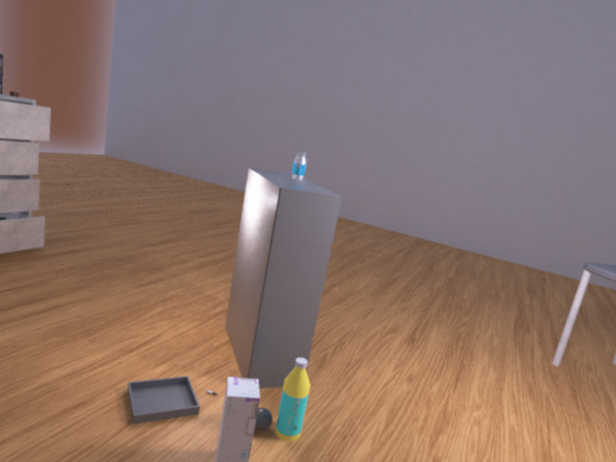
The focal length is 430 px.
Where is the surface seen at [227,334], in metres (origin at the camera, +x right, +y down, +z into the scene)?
(-0.296, 0.381, 1.574)

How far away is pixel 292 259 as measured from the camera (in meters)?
1.21

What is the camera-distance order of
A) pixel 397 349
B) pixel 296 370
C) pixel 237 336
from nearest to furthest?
pixel 296 370, pixel 237 336, pixel 397 349

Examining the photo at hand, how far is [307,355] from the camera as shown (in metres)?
1.32

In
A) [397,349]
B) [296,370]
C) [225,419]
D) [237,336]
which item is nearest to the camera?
[225,419]

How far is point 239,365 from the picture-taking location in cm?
137.8

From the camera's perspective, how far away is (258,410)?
3.628 ft

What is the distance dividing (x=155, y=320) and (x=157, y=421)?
1.844 feet

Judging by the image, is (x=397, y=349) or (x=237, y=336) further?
(x=397, y=349)

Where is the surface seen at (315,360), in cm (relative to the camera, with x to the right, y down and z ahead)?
(2.6, 45.9, 151.8)

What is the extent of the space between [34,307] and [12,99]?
39.15 inches

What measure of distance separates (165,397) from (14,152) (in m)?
1.41

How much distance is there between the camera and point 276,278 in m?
1.21

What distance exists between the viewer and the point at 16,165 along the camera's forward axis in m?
1.90

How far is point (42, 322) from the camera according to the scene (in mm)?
1423

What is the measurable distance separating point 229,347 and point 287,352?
0.29 m

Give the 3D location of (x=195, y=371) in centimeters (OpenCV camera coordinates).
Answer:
(-34.8, 43.4, 131.4)

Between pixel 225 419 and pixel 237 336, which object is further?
pixel 237 336

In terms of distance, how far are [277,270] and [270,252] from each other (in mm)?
59

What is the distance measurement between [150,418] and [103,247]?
1.41 metres

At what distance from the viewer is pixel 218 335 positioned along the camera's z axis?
5.116 feet

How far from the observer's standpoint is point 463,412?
4.505ft
